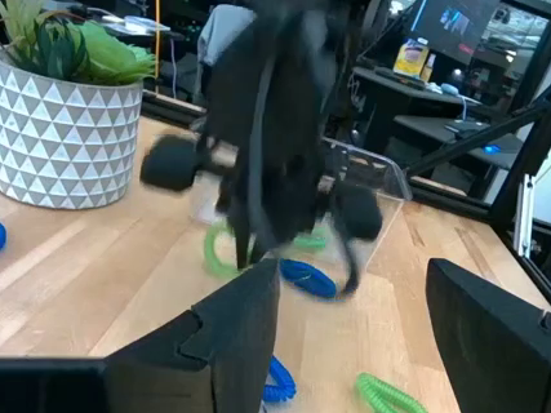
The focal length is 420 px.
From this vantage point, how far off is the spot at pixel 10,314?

The depth is 29.7 centimetres.

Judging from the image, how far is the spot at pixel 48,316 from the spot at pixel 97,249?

Around 8.8 centimetres, point to point.

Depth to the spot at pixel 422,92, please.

Depth: 118.8 centimetres.

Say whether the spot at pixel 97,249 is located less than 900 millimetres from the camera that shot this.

Yep

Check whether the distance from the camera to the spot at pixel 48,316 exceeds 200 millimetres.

Yep

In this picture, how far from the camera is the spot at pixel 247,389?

Close to 7.5 centimetres.

